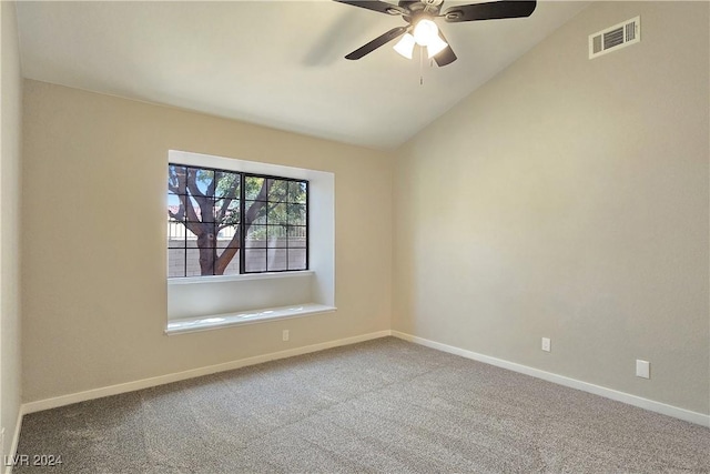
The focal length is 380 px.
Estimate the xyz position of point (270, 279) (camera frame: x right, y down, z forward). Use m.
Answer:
(-1.04, 0.51, 4.62)

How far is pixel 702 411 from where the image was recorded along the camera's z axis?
8.54 feet

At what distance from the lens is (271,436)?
241cm

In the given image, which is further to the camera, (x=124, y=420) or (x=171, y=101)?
(x=171, y=101)

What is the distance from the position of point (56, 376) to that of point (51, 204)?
128 cm

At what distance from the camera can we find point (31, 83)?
275 cm

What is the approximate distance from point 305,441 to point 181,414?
100 cm

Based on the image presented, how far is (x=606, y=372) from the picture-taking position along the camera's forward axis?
3.08 metres

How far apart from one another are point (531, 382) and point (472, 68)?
2989 millimetres

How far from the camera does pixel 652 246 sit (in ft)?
9.29

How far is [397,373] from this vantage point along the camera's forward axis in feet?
11.8

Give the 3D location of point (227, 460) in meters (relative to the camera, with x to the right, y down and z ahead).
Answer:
(-0.72, 1.27, 2.15)

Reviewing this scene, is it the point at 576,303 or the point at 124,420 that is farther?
the point at 576,303

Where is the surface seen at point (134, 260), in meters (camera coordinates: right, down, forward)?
(-1.85, 0.20, 3.17)

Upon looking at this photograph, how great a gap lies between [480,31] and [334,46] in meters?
1.27

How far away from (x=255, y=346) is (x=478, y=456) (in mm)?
2417

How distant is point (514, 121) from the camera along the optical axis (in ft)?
12.2

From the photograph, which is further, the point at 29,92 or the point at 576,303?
the point at 576,303

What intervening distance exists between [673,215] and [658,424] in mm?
1467

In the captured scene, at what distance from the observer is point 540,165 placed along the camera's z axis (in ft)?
11.5

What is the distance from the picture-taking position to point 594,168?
3145 millimetres
